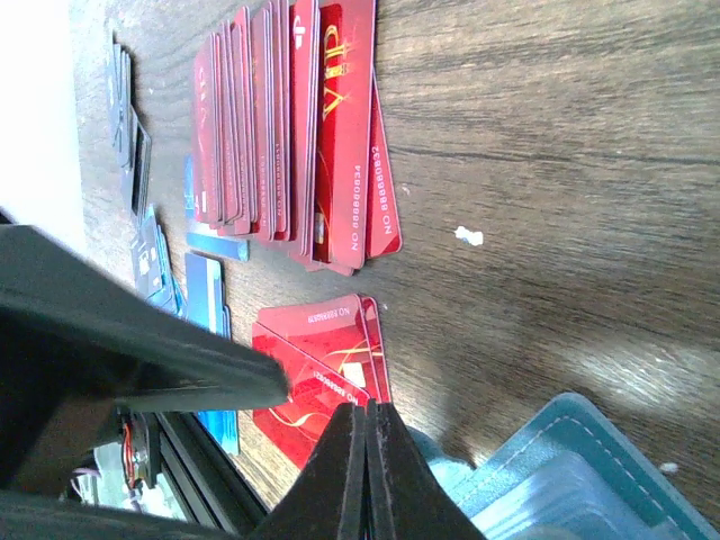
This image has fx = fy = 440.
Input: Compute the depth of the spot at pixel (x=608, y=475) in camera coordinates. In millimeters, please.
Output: Approximately 88 millimeters.
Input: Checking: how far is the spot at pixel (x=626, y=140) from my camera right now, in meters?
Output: Approximately 0.081 meters.
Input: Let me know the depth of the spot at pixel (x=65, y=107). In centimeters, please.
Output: Approximately 60.9 centimeters.
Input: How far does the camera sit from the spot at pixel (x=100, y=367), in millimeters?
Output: Approximately 123 millimeters.
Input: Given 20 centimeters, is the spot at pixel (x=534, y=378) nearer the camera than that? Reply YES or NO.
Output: YES.
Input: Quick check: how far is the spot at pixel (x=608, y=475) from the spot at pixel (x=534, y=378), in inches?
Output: Approximately 0.9 inches.
